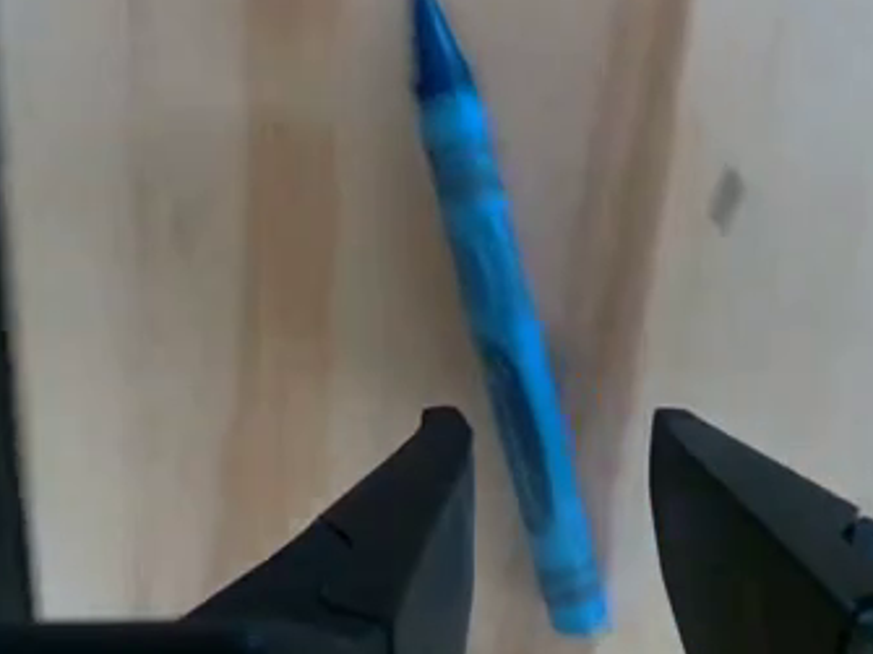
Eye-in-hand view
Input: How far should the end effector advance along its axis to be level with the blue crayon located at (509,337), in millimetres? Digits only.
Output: 10
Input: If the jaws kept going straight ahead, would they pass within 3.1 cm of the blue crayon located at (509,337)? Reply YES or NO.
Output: YES
